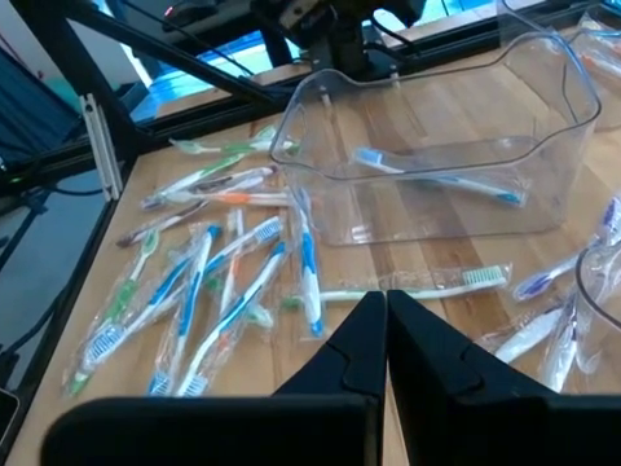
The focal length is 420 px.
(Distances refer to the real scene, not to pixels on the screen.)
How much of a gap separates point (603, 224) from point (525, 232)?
60 mm

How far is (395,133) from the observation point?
508 mm

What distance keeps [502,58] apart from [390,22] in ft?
0.727

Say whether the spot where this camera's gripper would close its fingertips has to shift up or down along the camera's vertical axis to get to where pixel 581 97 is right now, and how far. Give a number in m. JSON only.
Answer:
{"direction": "up", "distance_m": 0.124}

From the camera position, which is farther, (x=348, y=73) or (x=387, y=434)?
(x=348, y=73)

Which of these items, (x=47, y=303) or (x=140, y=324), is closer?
(x=140, y=324)

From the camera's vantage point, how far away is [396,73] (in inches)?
23.72

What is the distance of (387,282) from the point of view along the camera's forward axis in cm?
34.5

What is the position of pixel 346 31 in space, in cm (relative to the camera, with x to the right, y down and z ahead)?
(5.0, -27.6, 57.2)

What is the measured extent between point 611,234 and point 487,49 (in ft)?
1.353

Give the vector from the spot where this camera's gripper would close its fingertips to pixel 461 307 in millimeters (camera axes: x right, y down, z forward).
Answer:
(93, 38, 199)

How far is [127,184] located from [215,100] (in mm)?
218

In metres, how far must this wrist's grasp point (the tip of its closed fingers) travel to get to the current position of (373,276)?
0.251

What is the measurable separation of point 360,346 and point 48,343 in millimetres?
442

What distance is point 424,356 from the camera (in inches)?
2.62

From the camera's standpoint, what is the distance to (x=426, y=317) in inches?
3.30

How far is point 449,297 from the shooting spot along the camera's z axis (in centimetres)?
31.6

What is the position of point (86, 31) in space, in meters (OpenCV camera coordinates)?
(-0.284, -0.257, 0.560)

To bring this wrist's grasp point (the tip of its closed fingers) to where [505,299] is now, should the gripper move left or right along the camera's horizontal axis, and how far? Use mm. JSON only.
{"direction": "right", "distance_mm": 123}

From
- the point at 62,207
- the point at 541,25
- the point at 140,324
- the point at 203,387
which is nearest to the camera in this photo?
the point at 203,387

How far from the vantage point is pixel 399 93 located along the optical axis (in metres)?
0.579

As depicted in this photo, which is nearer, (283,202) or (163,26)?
(283,202)

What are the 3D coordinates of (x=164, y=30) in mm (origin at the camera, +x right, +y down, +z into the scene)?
(-296, -417, 890)

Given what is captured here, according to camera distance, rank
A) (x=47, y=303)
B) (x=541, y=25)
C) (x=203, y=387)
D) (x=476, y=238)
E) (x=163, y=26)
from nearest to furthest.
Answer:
1. (x=203, y=387)
2. (x=476, y=238)
3. (x=541, y=25)
4. (x=163, y=26)
5. (x=47, y=303)

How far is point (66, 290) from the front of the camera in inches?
18.79

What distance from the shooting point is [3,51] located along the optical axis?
2764mm

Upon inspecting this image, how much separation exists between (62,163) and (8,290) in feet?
5.612
